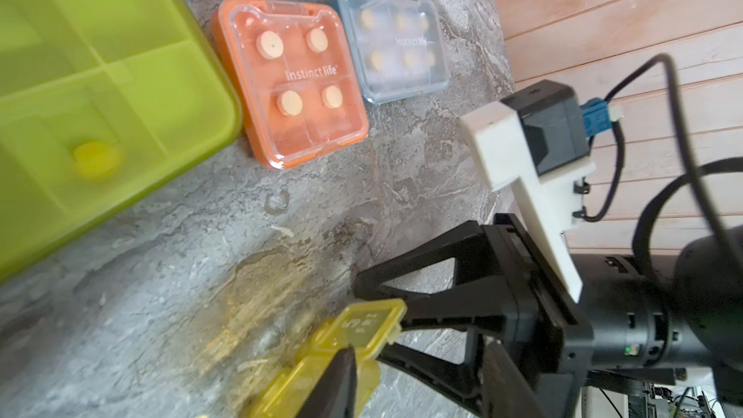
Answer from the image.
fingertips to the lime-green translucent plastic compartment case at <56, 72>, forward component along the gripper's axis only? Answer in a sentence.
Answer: In the gripper's forward direction, the gap from the tips to the lime-green translucent plastic compartment case at <56, 72> measures 26 mm.
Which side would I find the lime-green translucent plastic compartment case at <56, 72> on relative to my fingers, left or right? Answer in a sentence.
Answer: Relative to my fingers, the lime-green translucent plastic compartment case at <56, 72> is on my left.
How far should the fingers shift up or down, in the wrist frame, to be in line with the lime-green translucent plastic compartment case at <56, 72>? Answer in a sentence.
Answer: For the arm to point straight at the lime-green translucent plastic compartment case at <56, 72>, its up/down shift in the gripper's own frame is 70 mm up.
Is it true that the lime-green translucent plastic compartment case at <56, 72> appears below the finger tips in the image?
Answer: No.
